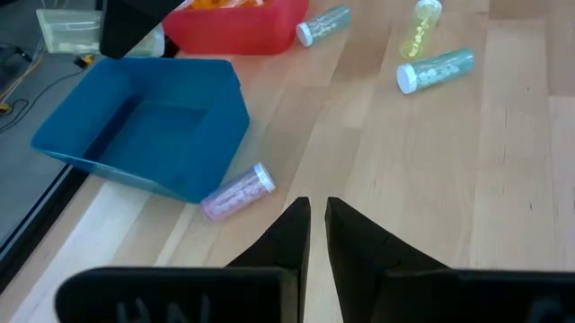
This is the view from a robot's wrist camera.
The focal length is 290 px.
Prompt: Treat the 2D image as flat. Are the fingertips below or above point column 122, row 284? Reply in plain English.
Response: In the 2D image, the fingertips are above point column 122, row 284.

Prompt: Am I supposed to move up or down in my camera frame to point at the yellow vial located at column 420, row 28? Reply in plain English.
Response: The answer is up.

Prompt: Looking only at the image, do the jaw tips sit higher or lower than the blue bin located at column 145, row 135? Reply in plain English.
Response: The jaw tips are lower in the image.

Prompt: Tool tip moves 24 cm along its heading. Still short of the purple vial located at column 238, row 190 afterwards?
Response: No.

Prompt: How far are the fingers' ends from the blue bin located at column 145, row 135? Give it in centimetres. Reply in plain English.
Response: Distance is 29.5 cm.

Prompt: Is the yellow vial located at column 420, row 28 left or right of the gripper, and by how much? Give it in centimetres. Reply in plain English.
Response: Should be 13.3 cm to the right.

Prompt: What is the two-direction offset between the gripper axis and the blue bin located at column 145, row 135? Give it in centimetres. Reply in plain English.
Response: The sideways and vertical offset from the gripper's axis to the blue bin located at column 145, row 135 is 18.0 cm to the left and 2.7 cm down.

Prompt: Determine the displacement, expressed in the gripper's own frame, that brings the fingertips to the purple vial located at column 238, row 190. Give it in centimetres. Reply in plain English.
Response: Shift 5.4 cm to the left, 4.8 cm down and 12.5 cm forward.

